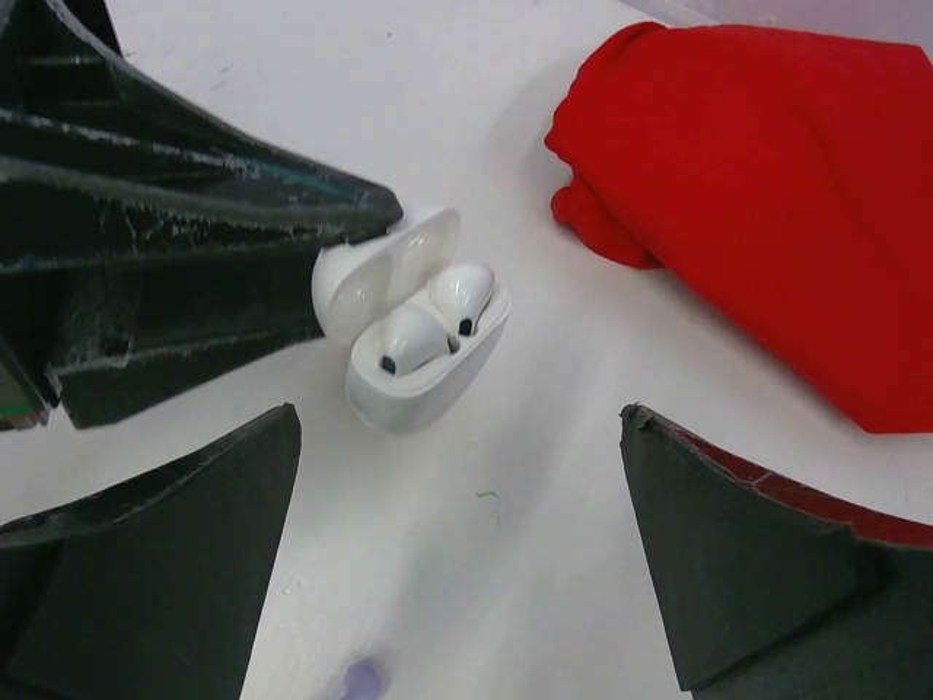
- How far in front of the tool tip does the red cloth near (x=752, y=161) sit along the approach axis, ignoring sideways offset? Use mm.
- 177 mm
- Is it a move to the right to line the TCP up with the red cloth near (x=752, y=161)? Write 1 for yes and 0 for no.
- 1
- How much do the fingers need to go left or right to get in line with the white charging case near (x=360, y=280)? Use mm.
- left by 20 mm
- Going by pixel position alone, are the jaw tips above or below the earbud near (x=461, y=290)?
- below
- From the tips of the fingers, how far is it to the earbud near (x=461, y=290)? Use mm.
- 39 mm
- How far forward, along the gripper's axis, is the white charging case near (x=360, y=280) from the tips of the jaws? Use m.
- 0.006 m
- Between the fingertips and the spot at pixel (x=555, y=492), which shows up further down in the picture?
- the spot at pixel (x=555, y=492)
